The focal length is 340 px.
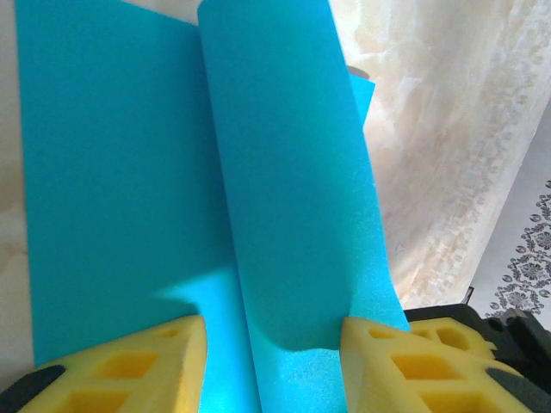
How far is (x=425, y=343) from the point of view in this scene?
2.94 inches

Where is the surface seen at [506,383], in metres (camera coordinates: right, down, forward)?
(0.042, 0.031, 0.060)

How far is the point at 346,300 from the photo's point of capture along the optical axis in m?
0.087

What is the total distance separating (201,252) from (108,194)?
0.091 ft

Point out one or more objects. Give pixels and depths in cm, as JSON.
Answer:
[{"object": "paper", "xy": [121, 172], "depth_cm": 6.4}]

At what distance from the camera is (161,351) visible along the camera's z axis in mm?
72

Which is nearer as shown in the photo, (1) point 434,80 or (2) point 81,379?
(2) point 81,379

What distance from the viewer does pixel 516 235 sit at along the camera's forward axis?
0.576m

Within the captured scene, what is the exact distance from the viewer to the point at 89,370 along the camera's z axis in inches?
2.54

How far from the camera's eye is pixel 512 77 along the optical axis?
265 mm

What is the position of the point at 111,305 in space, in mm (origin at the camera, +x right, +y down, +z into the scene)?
(-34, 21, 71)

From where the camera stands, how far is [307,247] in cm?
8.0

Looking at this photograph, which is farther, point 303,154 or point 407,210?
point 407,210

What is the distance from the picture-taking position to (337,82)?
2.93 inches

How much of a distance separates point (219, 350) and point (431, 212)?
0.616 feet

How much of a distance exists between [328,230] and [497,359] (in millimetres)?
101
